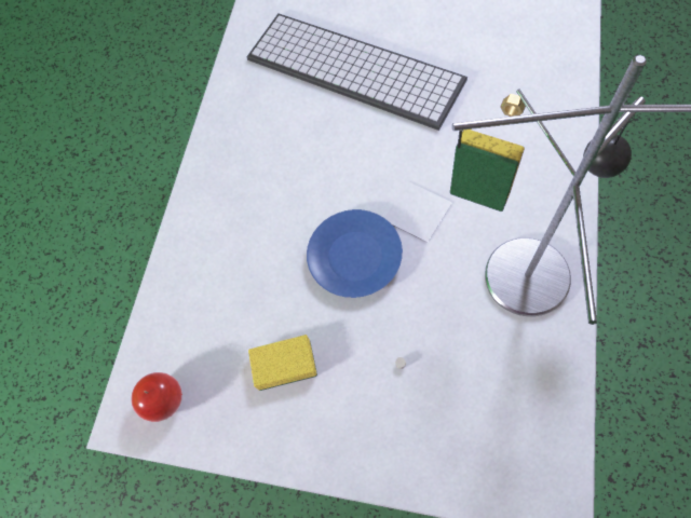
Of the keyboard at pixel <358, 70> and the ball at pixel <611, 159>, the shallower in depth is the ball.
As for the nut at pixel <512, 106> and the sponge at pixel <282, 363>, the farther away is the sponge.
Pixel <354, 87> appears at a camera distance of one hundred eleven centimetres.
Relative to the camera, pixel <251, 185> is deeper than pixel <176, 399> by nineteen centimetres.
When pixel <63, 36> and pixel <275, 110> are compared by distance to the camera, the closer is pixel <275, 110>.
The camera sees pixel <379, 91> at a depth of one hundred eleven centimetres.
The depth of pixel <479, 463> is eighty-four centimetres.
As the crow flies, the keyboard at pixel <358, 70> to the ball at pixel <611, 159> is fifty-eight centimetres.
